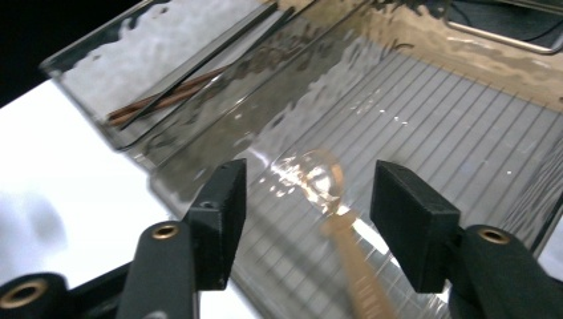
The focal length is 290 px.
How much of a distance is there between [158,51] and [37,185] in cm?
17.7

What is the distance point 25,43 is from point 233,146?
1.433ft

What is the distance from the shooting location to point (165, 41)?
308mm

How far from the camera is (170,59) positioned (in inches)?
12.68

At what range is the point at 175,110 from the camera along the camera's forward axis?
0.585ft

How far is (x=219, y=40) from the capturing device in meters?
0.345

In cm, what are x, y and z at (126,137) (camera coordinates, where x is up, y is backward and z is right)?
(2.1, -28.1, -15.1)

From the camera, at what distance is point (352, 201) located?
0.205 meters

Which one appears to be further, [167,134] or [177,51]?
[177,51]

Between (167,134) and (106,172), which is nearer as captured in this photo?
(167,134)

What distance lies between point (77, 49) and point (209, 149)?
17.8 cm

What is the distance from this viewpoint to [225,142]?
0.192 m

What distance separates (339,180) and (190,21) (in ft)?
0.795

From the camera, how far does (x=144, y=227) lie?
0.743 feet

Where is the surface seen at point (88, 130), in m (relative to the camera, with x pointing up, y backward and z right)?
(0.030, -0.304, -0.204)

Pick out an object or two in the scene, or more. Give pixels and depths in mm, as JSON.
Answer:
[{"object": "blurred light-coloured spoon", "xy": [325, 186], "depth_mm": 215}]

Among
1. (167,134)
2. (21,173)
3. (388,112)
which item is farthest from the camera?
(21,173)

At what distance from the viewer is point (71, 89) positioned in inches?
10.41
